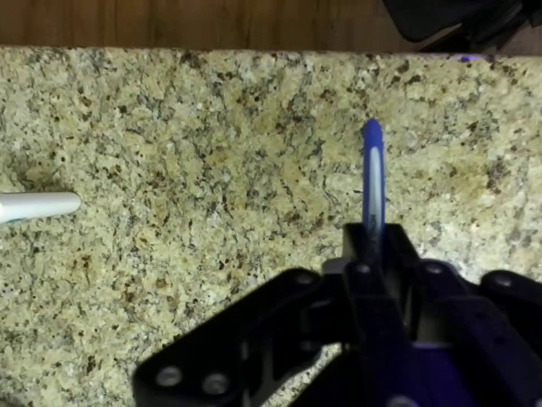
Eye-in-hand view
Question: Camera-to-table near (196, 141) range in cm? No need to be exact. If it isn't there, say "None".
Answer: That's 37 centimeters.

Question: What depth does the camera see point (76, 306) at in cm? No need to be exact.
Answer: I'd say 41 centimeters.

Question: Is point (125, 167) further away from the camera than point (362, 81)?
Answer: yep

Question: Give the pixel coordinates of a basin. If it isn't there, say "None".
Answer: None

